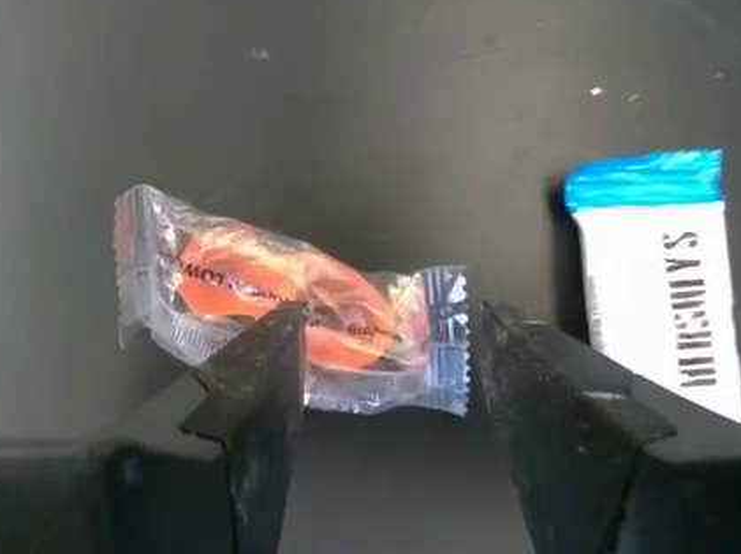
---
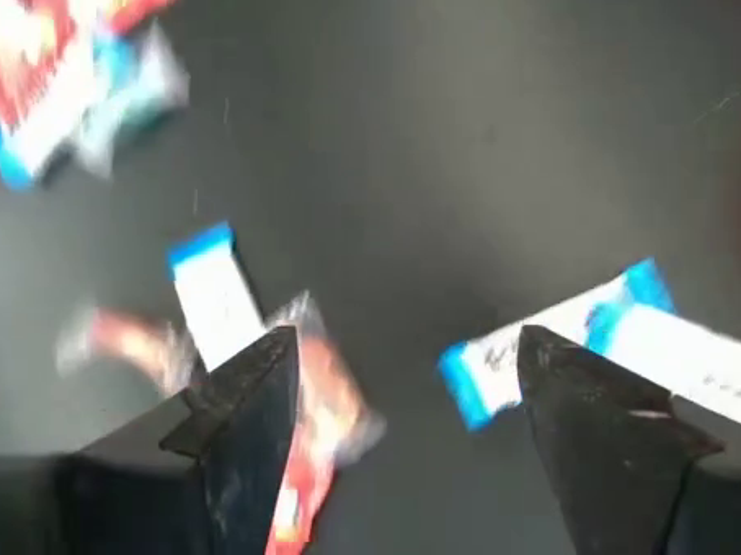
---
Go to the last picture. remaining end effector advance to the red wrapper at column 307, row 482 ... 4 inches.
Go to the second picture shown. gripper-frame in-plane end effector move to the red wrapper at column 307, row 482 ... Left by 1 inch, down by 5 inches.
